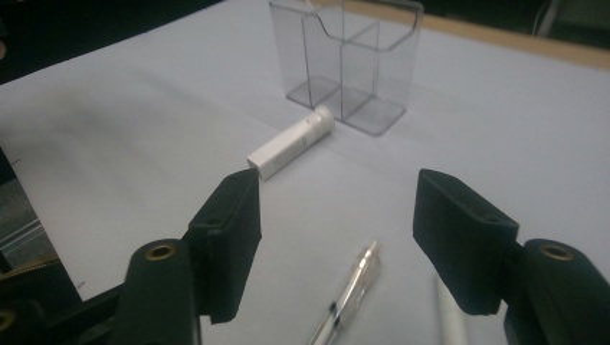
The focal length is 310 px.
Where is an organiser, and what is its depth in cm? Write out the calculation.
Position in the image: (371, 28)
Edges: (281, 67), (413, 67)
Size in the image = 413 − 281 = 132 px
Real size ≈ 13.2 cm
Depth = focal length × real size / size in the image = 310 × 13.2 / 132 = 31.0 cm
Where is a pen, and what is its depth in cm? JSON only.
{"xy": [364, 270], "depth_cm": 20.1}
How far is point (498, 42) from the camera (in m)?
0.446
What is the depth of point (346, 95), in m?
0.292
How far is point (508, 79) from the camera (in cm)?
34.9
